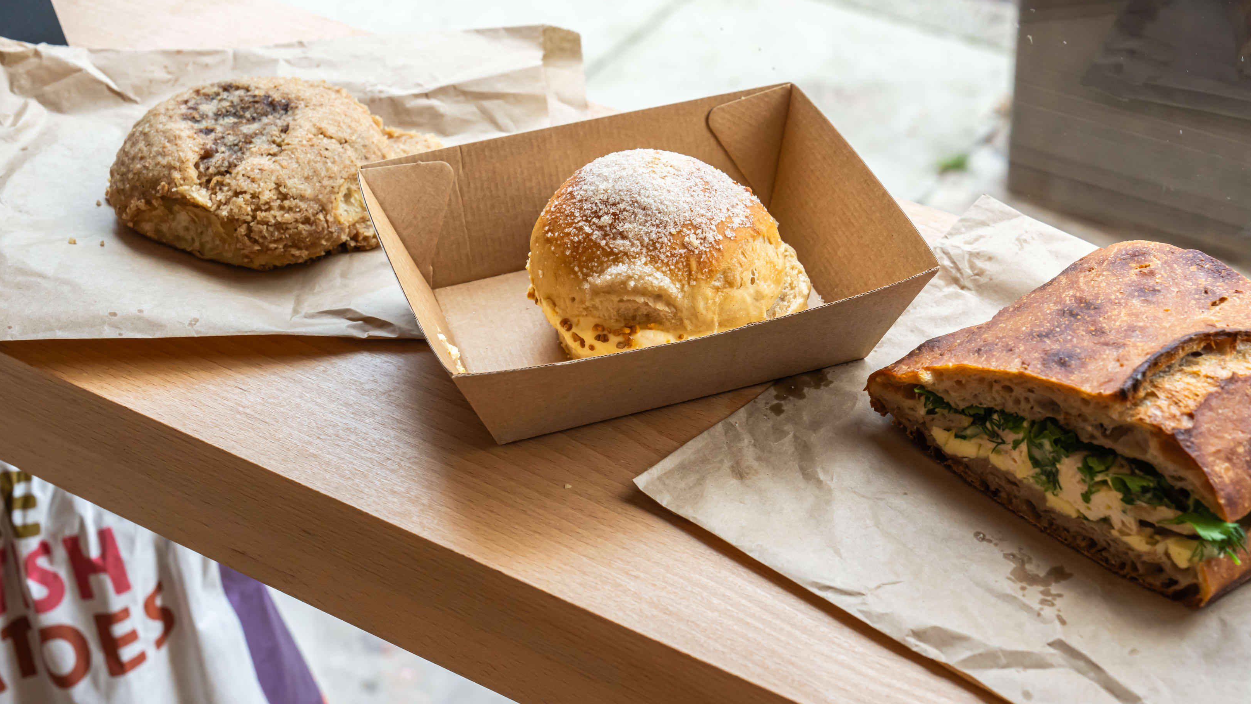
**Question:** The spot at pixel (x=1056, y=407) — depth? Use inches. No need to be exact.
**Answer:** Approximately 18 inches.

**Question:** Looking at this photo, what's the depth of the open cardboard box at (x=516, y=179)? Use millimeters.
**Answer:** I'd estimate 566 millimeters.

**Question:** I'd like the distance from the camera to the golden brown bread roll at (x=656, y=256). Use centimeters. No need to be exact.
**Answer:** Estimated at 50 centimeters.

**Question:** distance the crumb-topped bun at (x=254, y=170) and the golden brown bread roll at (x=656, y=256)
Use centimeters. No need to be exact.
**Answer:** approx 16 centimeters

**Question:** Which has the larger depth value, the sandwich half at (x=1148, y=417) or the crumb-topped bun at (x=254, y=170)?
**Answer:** The crumb-topped bun is farther.

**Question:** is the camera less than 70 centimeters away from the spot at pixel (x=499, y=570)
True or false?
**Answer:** true

